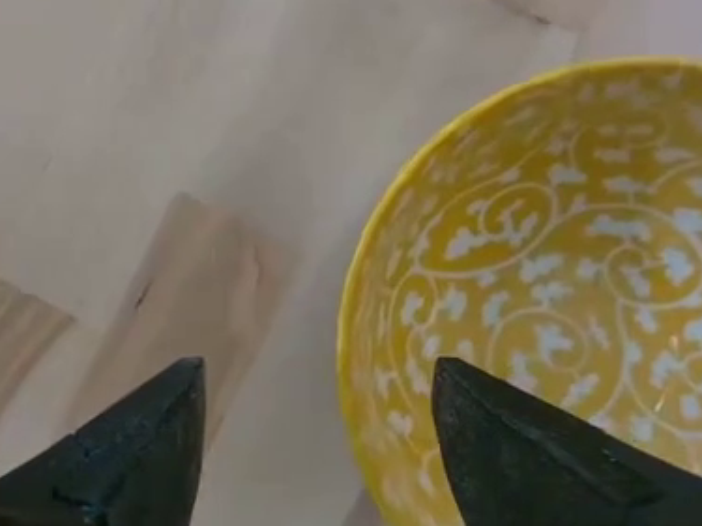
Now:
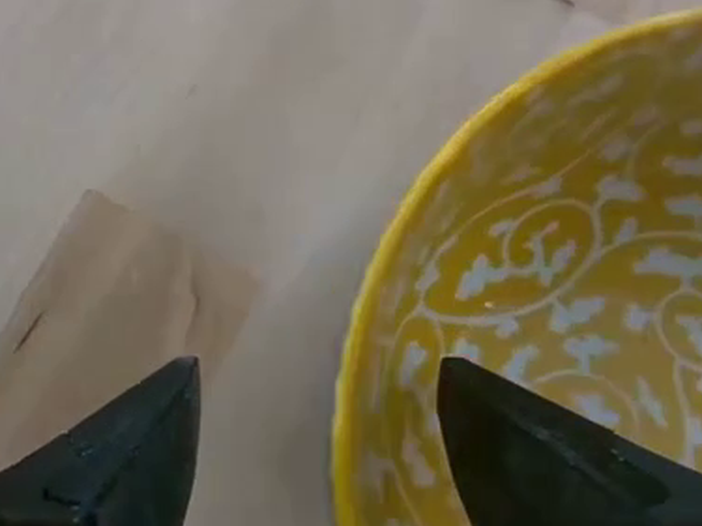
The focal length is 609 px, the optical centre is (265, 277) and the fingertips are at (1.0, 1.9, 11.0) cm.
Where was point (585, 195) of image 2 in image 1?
[541, 179]
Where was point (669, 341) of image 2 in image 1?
[613, 285]
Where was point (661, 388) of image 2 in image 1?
[606, 320]
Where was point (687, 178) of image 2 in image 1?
[616, 164]
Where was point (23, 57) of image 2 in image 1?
[128, 92]
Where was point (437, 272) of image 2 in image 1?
[427, 241]
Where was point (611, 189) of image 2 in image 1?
[559, 174]
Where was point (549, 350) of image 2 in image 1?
[519, 295]
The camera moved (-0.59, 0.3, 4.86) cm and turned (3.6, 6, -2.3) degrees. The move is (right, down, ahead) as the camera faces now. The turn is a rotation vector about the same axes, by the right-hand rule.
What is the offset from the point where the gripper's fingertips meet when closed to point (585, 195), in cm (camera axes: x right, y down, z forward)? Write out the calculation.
Same point in image 1: (541, 179)
Lens distortion: small
Corrected for the turn = (541, 179) rotated by (-3.6, -6, 2.3) degrees = (468, 230)
Parallax in x = 468 - 585 = -117 px
Pixels from centre = 468 - 265 = 203 px
Depth = (focal length * move right - pixels from centre * move ahead) / parallax = (609 * (-0.59) - 203 * 4.86) / (-117) = (-359.31 - 986.58) / (-117) = -1345.89 / (-117) = 11.5 cm
Right of the camera = (x - centre x) * depth / focal length = (585 - 265) * 11.5 / 609 = 6.0 cm
Down from the camera = (y - centre y) * depth / focal length = (195 - 277) * 11.5 / 609 = -1.5 cm
From the fingertips = (right, down, depth) - fingertips = (6.0, -1.5, 11.5) - (1.0, 1.9, 11.0) = (5.0, -3.4, 0.5) cm
Would the fingertips close on that exact spot? no
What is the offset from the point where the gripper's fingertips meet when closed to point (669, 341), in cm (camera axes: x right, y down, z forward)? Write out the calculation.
Same point in image 1: (613, 285)
Lens distortion: small
Corrected for the turn = (613, 285) rotated by (-3.6, -6, 2.3) degrees = (533, 334)
Parallax in x = 533 - 669 = -136 px
Pixels from centre = 533 - 265 = 268 px
Depth = (focal length * move right - pixels from centre * move ahead) / parallax = (609 * (-0.59) - 268 * 4.86) / (-136) = (-359.31 - 1302.48) / (-136) = -1661.79 / (-136) = 12.2 cm
Right of the camera = (x - centre x) * depth / focal length = (669 - 265) * 12.2 / 609 = 8.1 cm
Down from the camera = (y - centre y) * depth / focal length = (341 - 277) * 12.2 / 609 = 1.3 cm
From the fingertips = (right, down, depth) - fingertips = (8.1, 1.3, 12.2) - (1.0, 1.9, 11.0) = (7.1, -0.6, 1.2) cm
Would the fingertips close on that exact spot? no
